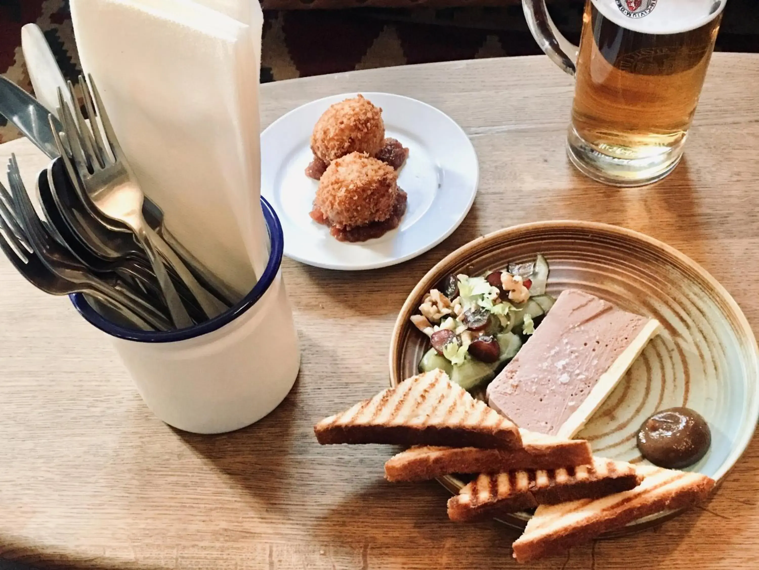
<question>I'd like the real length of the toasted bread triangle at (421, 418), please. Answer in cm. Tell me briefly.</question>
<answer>It's about 11.8 cm long.</answer>
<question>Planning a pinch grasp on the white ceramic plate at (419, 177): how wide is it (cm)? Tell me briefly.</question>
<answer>That'd be about 17.1 cm.</answer>
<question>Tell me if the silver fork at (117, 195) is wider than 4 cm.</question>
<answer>no</answer>
